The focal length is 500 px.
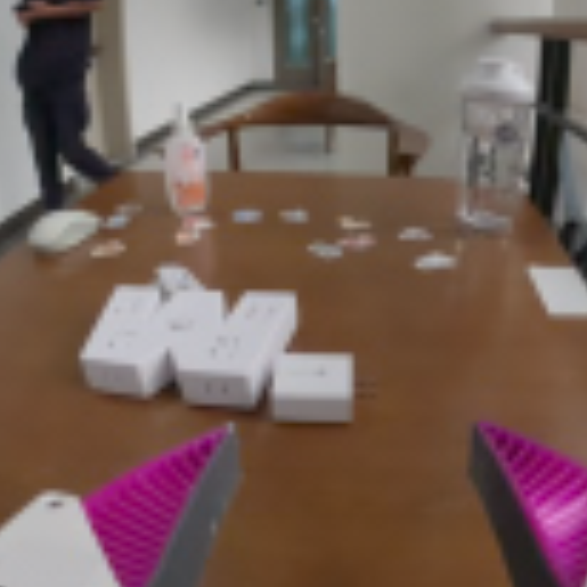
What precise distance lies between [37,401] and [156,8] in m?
4.66

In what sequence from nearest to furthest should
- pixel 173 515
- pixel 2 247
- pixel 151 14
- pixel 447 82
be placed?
pixel 173 515 < pixel 447 82 < pixel 2 247 < pixel 151 14

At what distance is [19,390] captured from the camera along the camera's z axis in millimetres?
350

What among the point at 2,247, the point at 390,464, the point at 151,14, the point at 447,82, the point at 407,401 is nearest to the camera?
the point at 390,464

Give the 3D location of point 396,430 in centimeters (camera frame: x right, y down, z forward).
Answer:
(6.5, 9.0, 31.3)

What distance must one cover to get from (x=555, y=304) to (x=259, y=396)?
29.0 centimetres

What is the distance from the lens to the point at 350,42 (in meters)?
1.61

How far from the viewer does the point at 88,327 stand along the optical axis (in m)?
0.43

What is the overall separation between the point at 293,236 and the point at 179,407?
0.30 metres

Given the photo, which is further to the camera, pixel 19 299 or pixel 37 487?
pixel 19 299

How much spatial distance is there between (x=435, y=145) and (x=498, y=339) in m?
1.33

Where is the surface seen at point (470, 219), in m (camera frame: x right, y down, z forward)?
(0.210, -0.086, 0.565)

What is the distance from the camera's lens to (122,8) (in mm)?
3335

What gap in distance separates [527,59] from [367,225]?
124.8 cm

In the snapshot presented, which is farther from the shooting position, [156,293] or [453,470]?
[156,293]

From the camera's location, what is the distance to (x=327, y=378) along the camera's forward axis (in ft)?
1.07

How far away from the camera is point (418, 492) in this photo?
0.27 metres

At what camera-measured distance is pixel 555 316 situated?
410mm

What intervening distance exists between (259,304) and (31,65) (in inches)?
86.72

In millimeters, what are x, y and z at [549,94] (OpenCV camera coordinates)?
(579, -446, 960)

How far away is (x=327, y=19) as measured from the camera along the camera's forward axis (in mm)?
6768

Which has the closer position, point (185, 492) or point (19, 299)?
point (185, 492)

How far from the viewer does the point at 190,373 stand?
0.33 metres
